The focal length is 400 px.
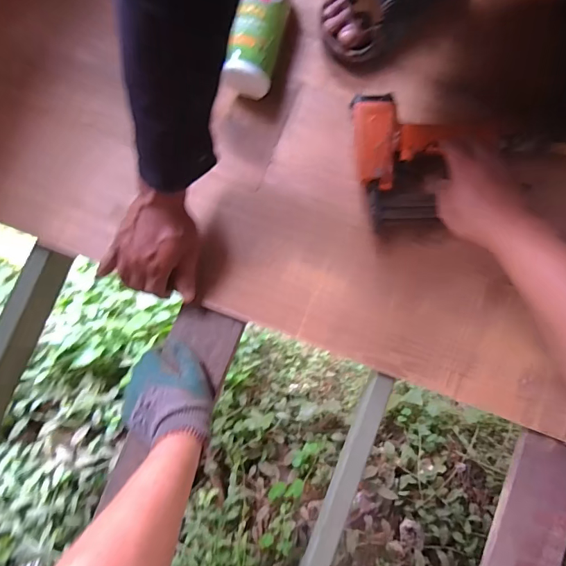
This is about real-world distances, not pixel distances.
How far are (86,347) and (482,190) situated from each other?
1333 mm

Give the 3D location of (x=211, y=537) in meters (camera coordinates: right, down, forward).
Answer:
(-0.221, 0.818, 1.337)

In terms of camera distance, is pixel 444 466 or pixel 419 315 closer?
pixel 419 315

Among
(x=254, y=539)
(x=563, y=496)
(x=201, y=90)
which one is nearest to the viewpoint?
(x=201, y=90)

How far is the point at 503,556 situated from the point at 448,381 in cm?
23.0

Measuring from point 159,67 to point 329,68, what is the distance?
10.91 inches

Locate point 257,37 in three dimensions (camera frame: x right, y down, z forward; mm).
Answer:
(-30, -314, 519)

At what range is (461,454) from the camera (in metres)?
1.507

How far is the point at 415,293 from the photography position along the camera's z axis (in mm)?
527

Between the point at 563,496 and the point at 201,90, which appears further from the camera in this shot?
the point at 563,496

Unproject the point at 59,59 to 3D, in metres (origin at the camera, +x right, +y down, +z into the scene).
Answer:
(-0.316, -0.319, 0.614)

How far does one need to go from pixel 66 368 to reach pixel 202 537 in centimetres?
69.2

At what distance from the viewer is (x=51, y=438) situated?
4.465ft

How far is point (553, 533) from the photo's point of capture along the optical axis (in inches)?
19.03

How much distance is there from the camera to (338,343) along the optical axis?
535mm

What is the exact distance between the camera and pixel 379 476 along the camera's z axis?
148.1cm

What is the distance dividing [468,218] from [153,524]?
0.408 m

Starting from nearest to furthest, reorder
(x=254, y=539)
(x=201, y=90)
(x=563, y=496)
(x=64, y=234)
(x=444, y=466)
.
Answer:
(x=201, y=90)
(x=563, y=496)
(x=64, y=234)
(x=254, y=539)
(x=444, y=466)

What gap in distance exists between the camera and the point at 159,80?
0.393 meters

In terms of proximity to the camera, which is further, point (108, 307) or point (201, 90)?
point (108, 307)

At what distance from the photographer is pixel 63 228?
1.943ft

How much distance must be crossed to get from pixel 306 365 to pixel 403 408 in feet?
1.534

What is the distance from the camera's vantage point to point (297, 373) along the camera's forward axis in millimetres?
1747
